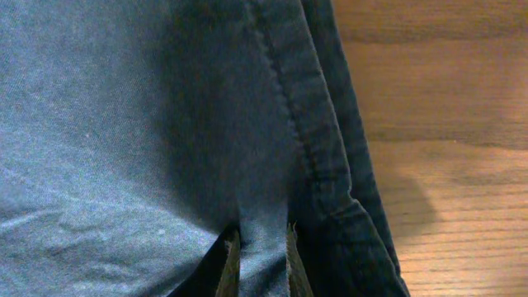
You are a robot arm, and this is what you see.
Q: whats the distance gripper tips -> the navy garment located at [182, 134]
Give it in centimetres.
A: 4.7 cm
